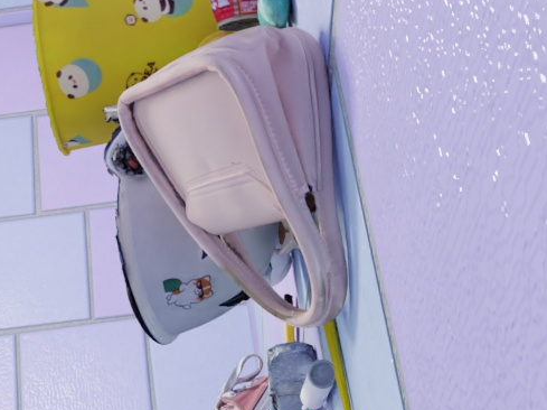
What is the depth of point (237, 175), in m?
0.75
